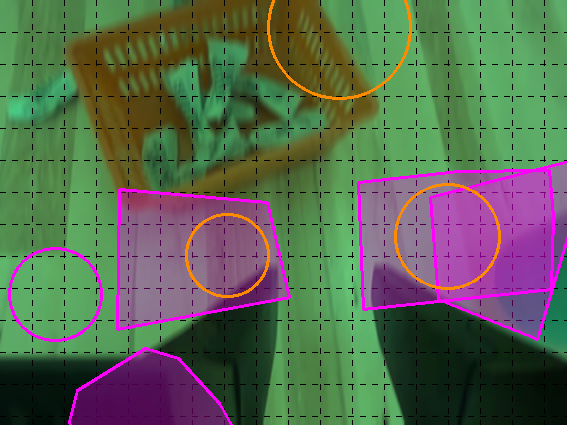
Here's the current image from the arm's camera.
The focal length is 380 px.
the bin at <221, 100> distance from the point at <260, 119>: 1.3 inches
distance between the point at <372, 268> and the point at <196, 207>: 4.8 inches
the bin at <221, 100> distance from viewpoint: 9.9 inches
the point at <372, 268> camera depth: 9.9 inches
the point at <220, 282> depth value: 9.5 inches
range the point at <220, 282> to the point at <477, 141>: 8.4 inches
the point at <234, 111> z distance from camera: 10.4 inches
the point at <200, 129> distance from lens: 9.8 inches
